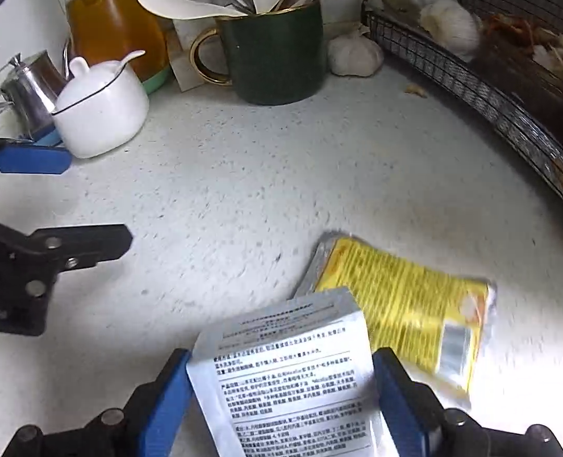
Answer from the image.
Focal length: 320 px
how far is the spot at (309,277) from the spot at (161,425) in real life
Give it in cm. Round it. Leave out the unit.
10

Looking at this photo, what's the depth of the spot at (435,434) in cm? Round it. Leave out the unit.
6

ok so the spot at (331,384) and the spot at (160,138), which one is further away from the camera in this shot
spot at (160,138)

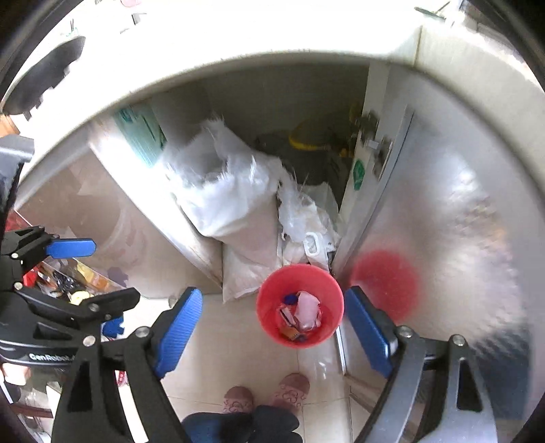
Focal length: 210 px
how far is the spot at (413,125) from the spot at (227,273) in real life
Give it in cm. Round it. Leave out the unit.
62

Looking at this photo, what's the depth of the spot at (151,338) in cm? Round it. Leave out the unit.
6

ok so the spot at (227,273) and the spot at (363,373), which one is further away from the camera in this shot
spot at (227,273)

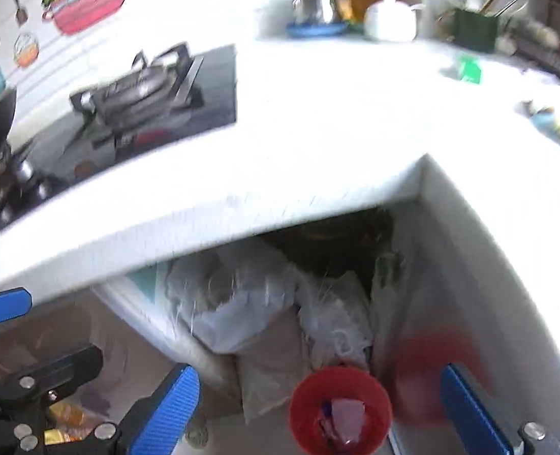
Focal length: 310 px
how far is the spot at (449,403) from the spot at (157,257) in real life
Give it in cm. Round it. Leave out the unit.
23

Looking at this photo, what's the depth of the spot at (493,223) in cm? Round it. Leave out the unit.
15

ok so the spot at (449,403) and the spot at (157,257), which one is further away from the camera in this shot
spot at (157,257)

